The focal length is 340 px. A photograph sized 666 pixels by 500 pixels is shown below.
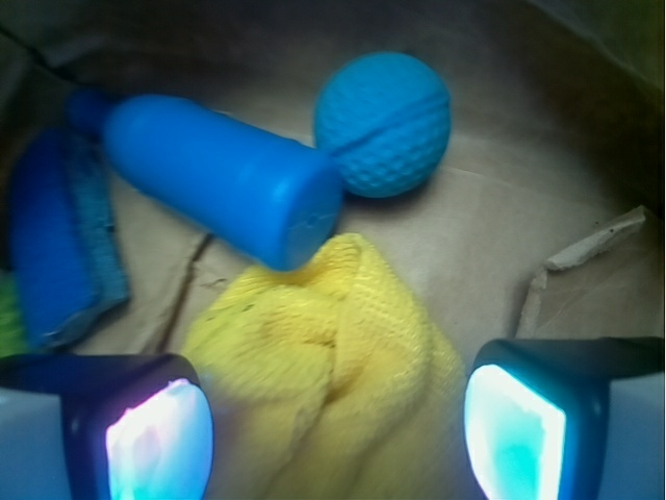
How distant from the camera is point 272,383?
72 millimetres

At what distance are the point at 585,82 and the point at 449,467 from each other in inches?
4.28

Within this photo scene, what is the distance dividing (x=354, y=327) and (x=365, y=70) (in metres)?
0.064

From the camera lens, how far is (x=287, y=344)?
79 millimetres

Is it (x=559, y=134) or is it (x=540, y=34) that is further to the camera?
(x=559, y=134)

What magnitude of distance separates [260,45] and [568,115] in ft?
0.342

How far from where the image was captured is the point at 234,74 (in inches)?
4.95

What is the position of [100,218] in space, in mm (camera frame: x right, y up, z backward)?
(-75, 13, -115)

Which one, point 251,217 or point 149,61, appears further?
point 149,61

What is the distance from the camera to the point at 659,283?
0.311 ft

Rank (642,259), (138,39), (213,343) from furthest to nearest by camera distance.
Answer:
1. (138,39)
2. (642,259)
3. (213,343)

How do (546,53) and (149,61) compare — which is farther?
(149,61)

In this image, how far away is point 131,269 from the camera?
0.386ft

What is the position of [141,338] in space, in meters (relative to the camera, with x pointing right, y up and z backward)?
(-0.057, -0.027, -0.109)

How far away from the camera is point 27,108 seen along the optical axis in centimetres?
12.4

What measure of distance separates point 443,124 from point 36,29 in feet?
0.450

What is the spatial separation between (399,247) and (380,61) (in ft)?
0.177

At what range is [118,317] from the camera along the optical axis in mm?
114

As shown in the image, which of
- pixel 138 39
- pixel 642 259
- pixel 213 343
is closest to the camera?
pixel 213 343

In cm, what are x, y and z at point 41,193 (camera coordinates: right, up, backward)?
(-9.1, 2.1, -10.8)

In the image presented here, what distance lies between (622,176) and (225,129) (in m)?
0.124

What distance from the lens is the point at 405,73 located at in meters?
0.083

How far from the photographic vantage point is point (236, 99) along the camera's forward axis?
0.127 m
